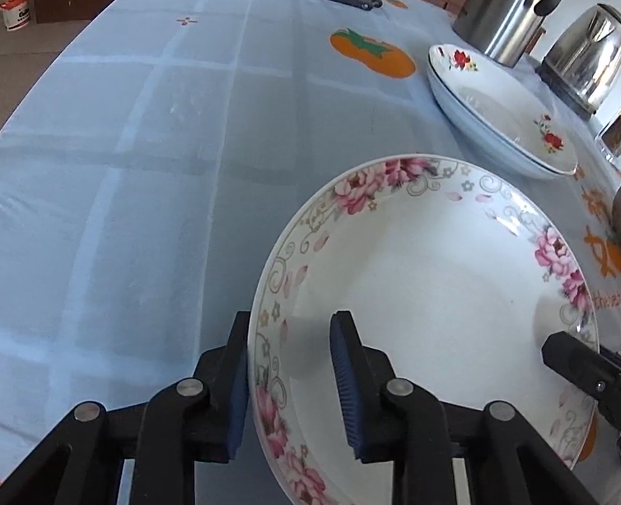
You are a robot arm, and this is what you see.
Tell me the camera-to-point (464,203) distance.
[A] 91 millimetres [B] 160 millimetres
B

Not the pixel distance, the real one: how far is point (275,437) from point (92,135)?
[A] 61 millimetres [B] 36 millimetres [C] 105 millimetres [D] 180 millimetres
D

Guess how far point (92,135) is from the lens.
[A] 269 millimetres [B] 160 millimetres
B

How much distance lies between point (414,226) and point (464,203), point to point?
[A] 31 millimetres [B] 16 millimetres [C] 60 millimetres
A

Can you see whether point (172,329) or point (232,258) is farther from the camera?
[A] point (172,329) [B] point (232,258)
B

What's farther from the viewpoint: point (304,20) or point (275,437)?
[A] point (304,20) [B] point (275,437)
A

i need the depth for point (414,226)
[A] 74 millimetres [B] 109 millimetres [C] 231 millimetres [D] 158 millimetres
D

